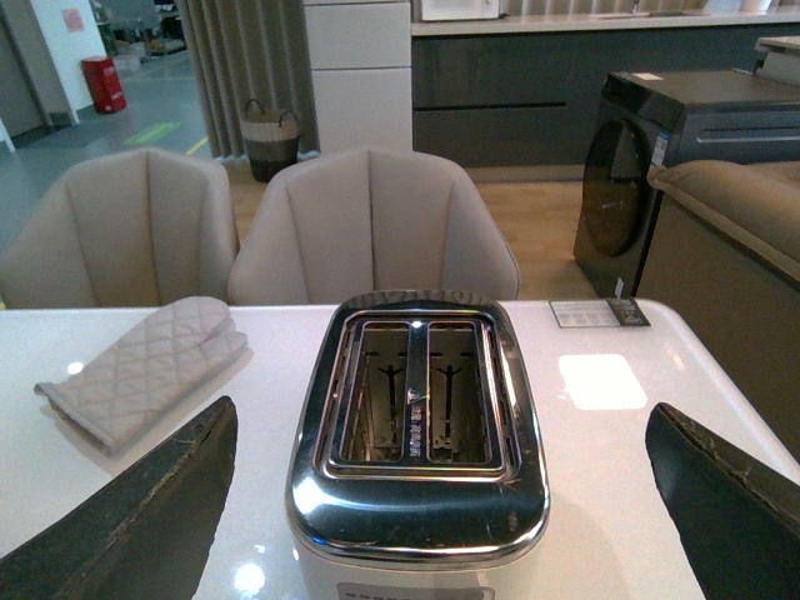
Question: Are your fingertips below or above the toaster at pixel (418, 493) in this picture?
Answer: The fingertips appear above the toaster at pixel (418, 493) in the picture.

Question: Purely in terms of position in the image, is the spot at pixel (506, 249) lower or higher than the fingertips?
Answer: The spot at pixel (506, 249) is higher in the image.

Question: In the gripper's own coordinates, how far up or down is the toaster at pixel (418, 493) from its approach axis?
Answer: Move 152 mm down.

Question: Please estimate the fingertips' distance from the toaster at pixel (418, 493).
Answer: It's 185 mm.

